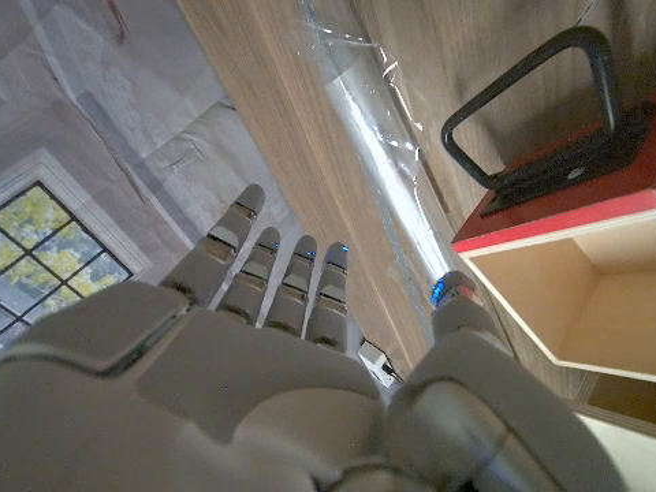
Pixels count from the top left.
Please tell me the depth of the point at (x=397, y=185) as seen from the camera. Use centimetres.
31.2
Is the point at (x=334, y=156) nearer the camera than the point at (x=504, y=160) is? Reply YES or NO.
NO
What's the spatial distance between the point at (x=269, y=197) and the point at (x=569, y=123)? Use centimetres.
47.5
